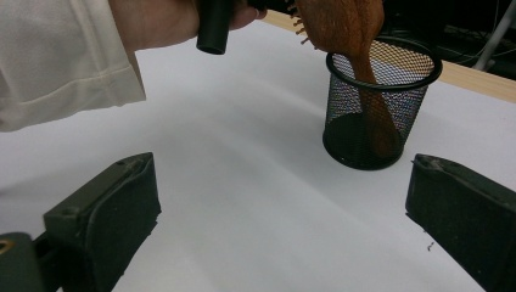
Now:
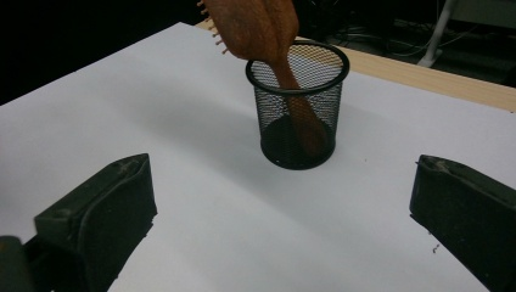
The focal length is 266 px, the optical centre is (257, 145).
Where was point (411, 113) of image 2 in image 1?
[487, 123]
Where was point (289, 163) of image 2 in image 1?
[355, 162]
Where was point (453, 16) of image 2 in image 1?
[513, 25]
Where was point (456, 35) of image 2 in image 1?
[513, 46]
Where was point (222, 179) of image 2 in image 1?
[282, 171]
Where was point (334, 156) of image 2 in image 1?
[402, 159]
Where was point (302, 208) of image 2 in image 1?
[368, 209]
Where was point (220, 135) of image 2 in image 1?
[279, 127]
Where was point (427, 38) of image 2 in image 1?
[480, 47]
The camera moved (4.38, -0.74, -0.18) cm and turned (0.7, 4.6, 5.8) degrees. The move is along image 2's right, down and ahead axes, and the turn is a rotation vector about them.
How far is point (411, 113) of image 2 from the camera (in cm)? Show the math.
Match in image 1: (487, 123)
Lens distortion: small
Without the rotation = (487, 123) rotated by (-0.7, -4.6, -5.8) degrees = (449, 107)
Disparity in x = 449 - 411 = 38 px
Pixels from centre = 449 - 257 = 192 px
Depth = (focal length · move right - pixels from centre · move ahead) / disparity = (266 · 4.38 - 192 · (-0.18)) / 38 = (1165.08 - (-34.56)) / 38 = 1199.64 / 38 = 31.6 cm
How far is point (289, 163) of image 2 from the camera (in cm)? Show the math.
Match in image 1: (355, 162)
Lens distortion: small
Without the rotation = (355, 162) rotated by (-0.7, -4.6, -5.8) degrees = (333, 156)
Disparity in x = 333 - 289 = 44 px
Pixels from centre = 333 - 257 = 76 px
Depth = (focal length · move right - pixels from centre · move ahead) / disparity = (266 · 4.38 - 76 · (-0.18)) / 44 = (1165.08 - (-13.68)) / 44 = 1178.76 / 44 = 26.8 cm
